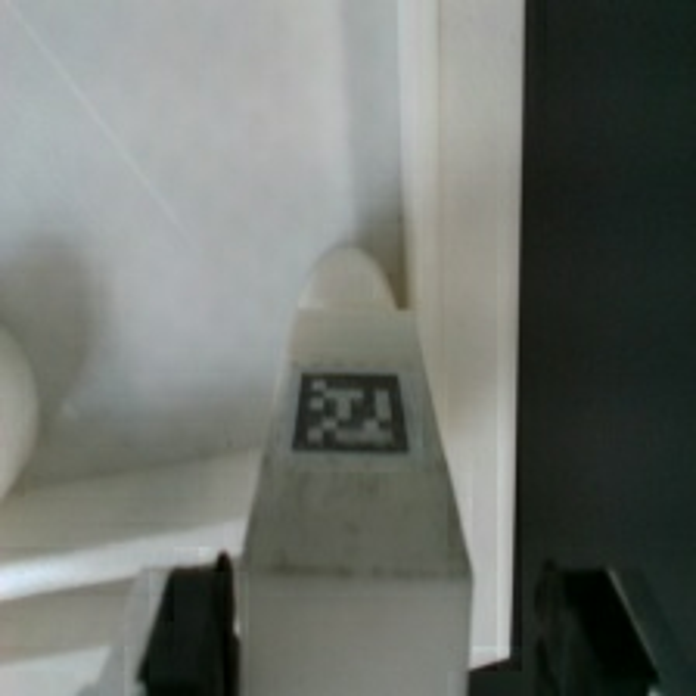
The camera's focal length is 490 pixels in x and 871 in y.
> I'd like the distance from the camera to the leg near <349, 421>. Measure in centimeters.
roughly 9.3 cm
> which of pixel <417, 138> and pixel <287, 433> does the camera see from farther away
pixel <417, 138>
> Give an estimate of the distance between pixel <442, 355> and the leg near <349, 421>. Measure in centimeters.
roughly 5.0 cm
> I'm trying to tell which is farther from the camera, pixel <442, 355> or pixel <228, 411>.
pixel <228, 411>
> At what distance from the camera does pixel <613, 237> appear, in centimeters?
roughly 16.0 cm
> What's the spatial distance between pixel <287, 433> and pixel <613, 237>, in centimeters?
roughly 12.4 cm
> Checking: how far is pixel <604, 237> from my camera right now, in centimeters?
roughly 16.0 cm
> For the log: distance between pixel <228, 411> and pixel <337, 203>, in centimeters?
roughly 5.3 cm
